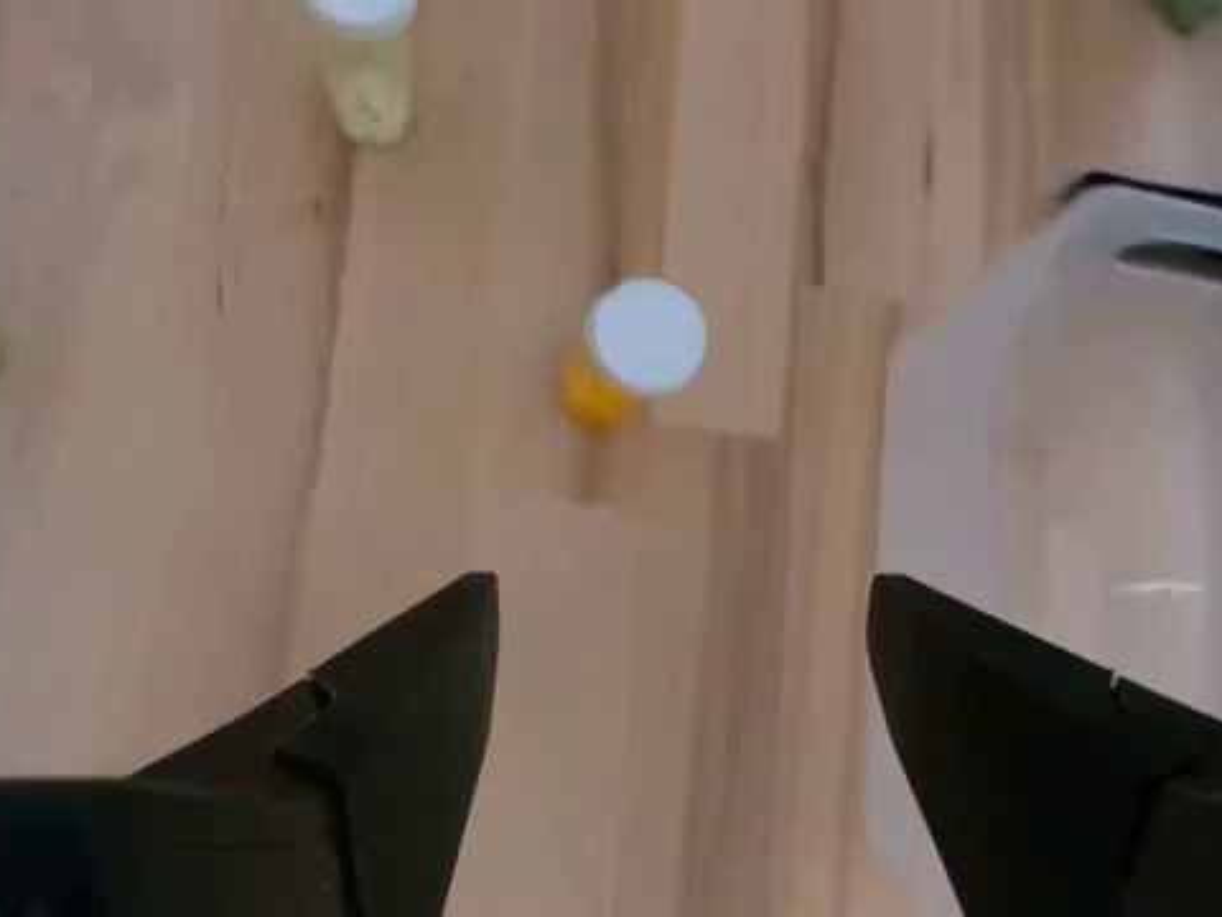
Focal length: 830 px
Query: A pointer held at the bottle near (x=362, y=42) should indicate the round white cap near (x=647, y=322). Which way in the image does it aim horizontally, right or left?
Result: Right
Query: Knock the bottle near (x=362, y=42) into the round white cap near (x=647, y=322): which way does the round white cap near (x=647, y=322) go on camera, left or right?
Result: Right
